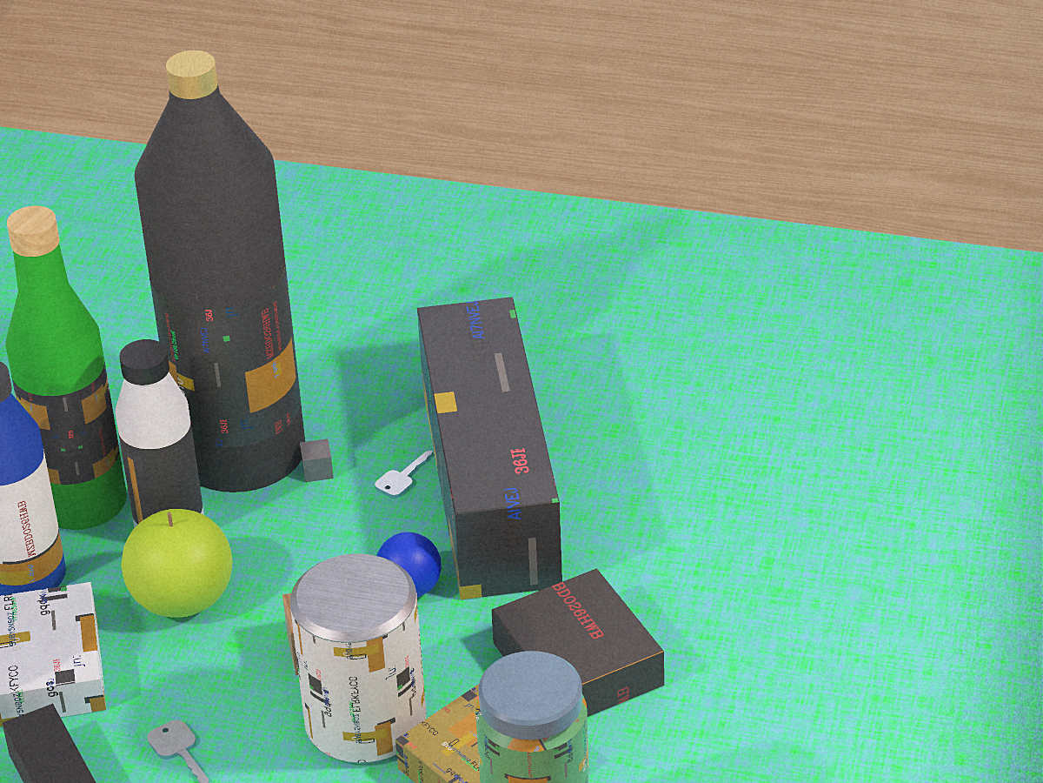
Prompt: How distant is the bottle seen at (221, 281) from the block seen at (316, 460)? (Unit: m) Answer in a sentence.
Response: I get 0.17 m.

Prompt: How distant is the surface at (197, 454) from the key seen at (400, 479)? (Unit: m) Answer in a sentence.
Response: I get 0.14 m.

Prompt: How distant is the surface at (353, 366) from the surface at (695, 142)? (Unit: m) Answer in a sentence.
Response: I get 1.39 m.

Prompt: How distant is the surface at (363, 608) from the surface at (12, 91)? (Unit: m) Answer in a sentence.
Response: I get 1.95 m.

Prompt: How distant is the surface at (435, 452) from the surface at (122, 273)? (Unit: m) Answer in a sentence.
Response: I get 0.33 m.

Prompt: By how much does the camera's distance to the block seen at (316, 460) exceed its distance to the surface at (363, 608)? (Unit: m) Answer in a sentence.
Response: It's 0.24 m farther away.

